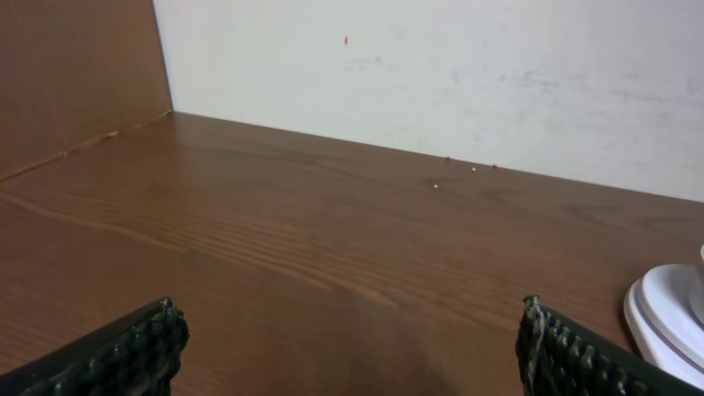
Is the scale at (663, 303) still farther away than 0.3 m along the line the tool tip is pointing? Yes or no?
Answer: no
Sideways distance, fingertips to the scale? Tell me briefly.
Answer: Approximately 0.250 m to the right.
